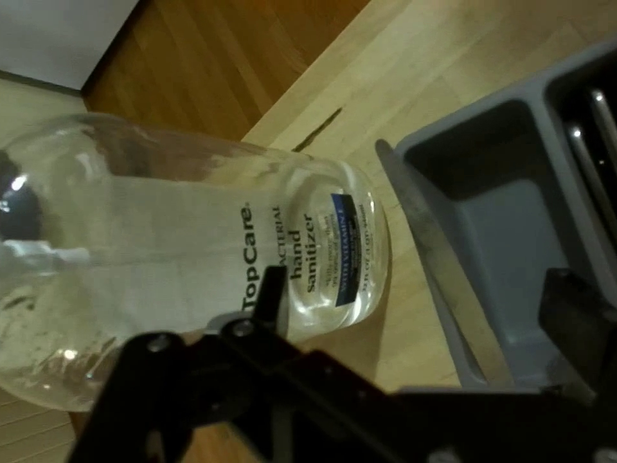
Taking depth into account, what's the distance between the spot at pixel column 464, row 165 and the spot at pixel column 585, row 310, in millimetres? 121 millimetres
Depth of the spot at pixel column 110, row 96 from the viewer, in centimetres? 203 centimetres
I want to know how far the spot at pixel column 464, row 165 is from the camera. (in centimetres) 24 centimetres
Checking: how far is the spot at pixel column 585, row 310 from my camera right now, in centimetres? 13 centimetres
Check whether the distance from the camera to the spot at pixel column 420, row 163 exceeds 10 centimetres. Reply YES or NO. YES
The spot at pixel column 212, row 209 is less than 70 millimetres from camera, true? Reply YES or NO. NO
